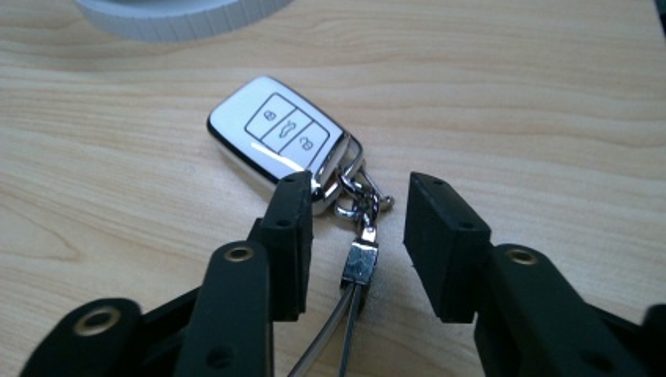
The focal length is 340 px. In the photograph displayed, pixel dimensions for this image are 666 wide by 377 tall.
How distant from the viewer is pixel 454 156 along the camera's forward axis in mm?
145

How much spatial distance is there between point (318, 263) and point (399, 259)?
3.0 cm

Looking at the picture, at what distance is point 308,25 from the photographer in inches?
7.60

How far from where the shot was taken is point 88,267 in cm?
12.9

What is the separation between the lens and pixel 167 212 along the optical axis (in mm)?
138

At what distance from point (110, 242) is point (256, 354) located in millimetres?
115

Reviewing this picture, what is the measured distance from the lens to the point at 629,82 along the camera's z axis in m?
0.16

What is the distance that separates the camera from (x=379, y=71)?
6.76 inches

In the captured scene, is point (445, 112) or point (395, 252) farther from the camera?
point (445, 112)

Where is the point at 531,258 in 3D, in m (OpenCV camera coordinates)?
(0.041, 0.014, 0.069)

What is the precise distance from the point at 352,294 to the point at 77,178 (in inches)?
5.15

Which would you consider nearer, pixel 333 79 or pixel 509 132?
pixel 509 132

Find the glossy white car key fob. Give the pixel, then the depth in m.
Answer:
(278, 132), 0.133 m

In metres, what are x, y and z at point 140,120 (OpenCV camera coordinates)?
(-0.093, -0.034, 0.165)

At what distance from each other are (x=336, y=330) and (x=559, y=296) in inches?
2.83

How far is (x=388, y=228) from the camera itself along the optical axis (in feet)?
0.43

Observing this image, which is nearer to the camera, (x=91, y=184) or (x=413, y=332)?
(x=413, y=332)

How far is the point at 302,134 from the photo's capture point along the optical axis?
0.13 metres
